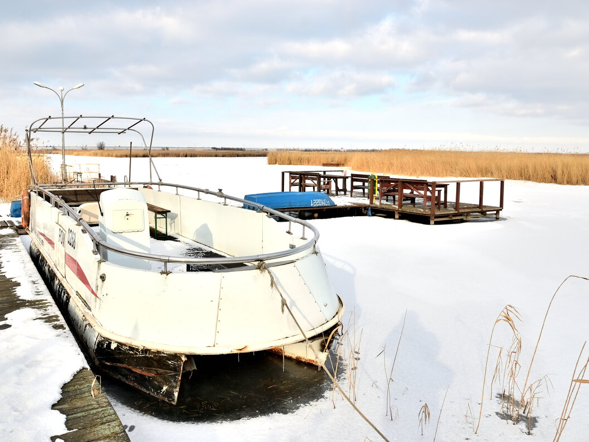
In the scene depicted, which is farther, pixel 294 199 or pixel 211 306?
pixel 294 199

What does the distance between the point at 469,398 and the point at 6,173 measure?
15900 millimetres

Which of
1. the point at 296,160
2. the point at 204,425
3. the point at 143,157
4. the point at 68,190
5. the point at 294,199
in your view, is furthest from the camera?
the point at 143,157

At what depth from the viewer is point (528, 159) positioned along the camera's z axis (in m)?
25.7

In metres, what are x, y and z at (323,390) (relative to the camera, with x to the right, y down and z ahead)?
(0.24, 1.42, 4.24)

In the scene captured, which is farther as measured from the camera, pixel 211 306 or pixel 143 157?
pixel 143 157

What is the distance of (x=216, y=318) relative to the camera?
379cm

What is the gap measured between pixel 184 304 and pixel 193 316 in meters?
0.11

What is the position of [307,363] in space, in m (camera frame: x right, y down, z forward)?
(0.12, 1.32, 4.69)

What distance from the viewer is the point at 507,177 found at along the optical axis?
82.3 feet

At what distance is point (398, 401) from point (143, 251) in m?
2.93

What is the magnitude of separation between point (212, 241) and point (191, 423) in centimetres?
335

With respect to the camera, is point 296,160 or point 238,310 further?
point 296,160

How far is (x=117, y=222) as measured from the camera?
5137 millimetres

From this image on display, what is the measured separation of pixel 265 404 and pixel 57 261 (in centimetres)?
349

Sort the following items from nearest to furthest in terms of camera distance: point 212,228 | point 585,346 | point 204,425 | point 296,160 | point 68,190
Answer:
point 204,425
point 585,346
point 212,228
point 68,190
point 296,160

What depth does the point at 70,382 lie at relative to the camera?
3720 mm

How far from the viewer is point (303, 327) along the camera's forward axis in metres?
4.09

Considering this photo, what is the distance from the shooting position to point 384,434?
363 centimetres

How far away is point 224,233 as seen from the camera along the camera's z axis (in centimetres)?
647

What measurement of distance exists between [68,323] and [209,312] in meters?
2.75

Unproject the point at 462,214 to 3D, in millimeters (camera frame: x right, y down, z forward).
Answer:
(4418, -161, 13352)

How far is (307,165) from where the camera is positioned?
1450 inches
